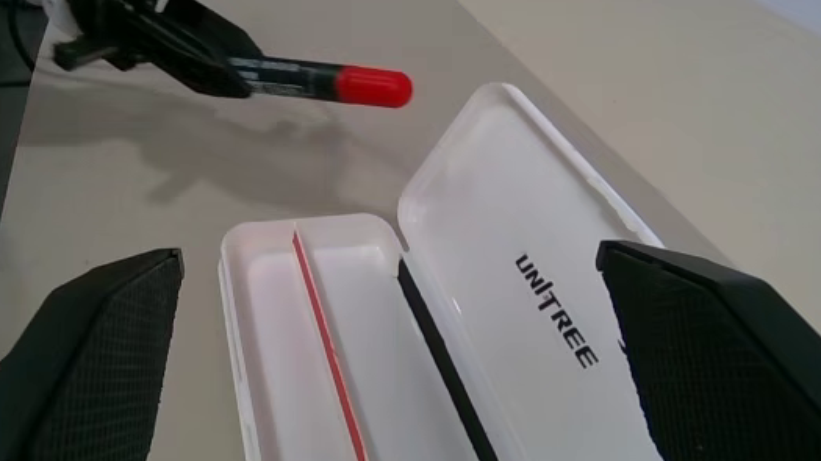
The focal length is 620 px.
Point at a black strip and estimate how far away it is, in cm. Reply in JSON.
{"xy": [437, 346], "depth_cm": 28.0}
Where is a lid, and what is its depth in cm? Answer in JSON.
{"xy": [505, 213], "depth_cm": 25.7}
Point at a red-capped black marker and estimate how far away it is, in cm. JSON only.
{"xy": [354, 85], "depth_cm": 28.3}
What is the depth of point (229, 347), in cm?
27.9
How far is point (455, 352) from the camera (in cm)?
26.4
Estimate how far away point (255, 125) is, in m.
0.407
